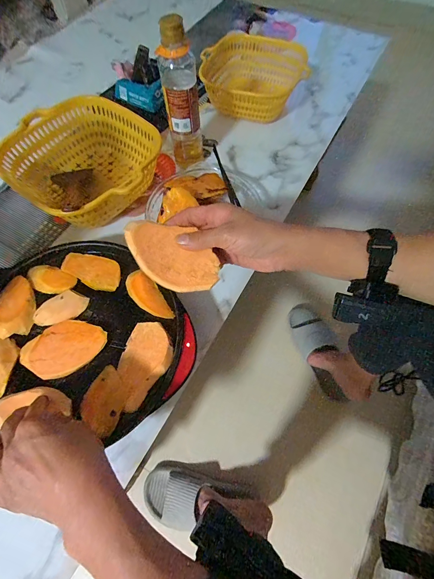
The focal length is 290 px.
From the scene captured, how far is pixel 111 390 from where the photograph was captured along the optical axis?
1.141 ft

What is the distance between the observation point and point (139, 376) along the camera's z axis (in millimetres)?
353

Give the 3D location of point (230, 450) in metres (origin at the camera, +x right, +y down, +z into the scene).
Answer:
(0.035, 0.427, 0.771)

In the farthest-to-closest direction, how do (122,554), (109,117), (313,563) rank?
(313,563), (109,117), (122,554)

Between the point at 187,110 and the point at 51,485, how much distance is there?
0.511 metres

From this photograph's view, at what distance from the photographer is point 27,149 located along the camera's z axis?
52.3 cm

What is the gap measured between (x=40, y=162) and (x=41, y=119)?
2.87 inches

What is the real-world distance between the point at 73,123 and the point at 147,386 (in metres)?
0.519

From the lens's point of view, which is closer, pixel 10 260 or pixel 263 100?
pixel 10 260

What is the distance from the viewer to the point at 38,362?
357 mm

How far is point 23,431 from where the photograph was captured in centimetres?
24.6

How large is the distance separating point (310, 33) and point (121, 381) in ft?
3.311

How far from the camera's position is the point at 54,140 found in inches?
21.69

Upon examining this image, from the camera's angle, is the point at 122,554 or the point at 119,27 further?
the point at 119,27

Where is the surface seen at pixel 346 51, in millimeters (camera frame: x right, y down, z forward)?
(350, -640, 784)

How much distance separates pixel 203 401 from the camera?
837mm

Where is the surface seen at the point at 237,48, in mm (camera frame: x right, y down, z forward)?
(47, -549, 663)

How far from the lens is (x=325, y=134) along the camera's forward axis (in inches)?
25.05

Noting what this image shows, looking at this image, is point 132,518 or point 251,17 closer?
point 132,518

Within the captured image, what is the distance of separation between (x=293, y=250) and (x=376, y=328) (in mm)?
375

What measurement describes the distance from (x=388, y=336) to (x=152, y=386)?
1.492ft

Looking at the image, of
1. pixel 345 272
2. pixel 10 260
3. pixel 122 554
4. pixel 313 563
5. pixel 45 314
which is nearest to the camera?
pixel 122 554

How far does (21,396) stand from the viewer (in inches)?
13.57
